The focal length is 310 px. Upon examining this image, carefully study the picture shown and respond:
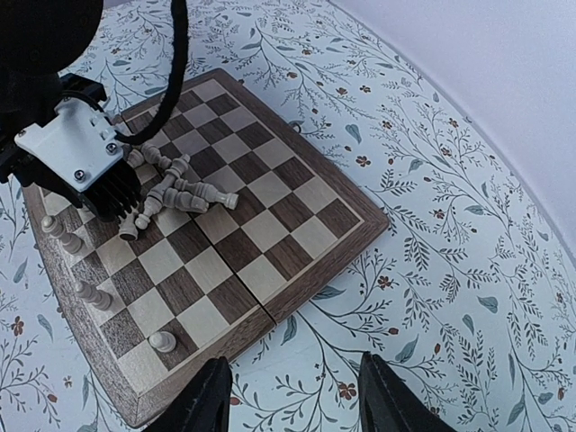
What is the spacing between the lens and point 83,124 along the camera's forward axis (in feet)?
0.495

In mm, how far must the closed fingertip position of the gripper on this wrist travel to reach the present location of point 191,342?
143

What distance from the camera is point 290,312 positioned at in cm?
22.8

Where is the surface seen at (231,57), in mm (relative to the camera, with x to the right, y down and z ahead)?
(-87, -236, 417)

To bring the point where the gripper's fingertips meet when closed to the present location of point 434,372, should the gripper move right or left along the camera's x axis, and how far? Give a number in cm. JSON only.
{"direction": "right", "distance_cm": 13.2}

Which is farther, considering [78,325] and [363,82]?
[363,82]

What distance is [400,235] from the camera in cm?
30.1

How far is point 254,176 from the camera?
0.284 meters

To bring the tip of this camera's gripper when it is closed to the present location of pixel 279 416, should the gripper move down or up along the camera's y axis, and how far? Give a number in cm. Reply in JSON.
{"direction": "down", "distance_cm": 10.9}

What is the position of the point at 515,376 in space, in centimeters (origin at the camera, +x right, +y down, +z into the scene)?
(24.3, 17.5, 23.5)

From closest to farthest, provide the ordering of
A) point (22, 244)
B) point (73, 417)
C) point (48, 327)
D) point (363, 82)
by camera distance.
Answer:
point (73, 417)
point (48, 327)
point (22, 244)
point (363, 82)

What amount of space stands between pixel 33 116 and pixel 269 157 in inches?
8.35

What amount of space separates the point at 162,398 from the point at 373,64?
0.519 metres

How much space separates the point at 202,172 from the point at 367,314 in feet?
0.655

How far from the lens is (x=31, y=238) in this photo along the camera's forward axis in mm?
247

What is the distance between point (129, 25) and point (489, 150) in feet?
2.186

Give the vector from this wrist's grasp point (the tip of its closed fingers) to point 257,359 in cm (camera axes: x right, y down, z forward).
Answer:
(-2.7, 6.6, 13.7)

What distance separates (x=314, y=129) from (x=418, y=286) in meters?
0.214

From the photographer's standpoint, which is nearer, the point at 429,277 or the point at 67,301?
the point at 67,301

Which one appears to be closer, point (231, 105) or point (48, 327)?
point (48, 327)

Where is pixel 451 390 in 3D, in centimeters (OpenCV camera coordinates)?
(15.2, 16.5, 22.8)

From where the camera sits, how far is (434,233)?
30.8cm

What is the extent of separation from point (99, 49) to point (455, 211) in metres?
0.607

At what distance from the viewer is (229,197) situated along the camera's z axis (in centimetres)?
25.7

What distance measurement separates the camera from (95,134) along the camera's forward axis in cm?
15.2

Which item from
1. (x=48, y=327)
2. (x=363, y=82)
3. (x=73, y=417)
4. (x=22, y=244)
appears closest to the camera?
(x=73, y=417)

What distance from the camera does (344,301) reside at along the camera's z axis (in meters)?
0.262
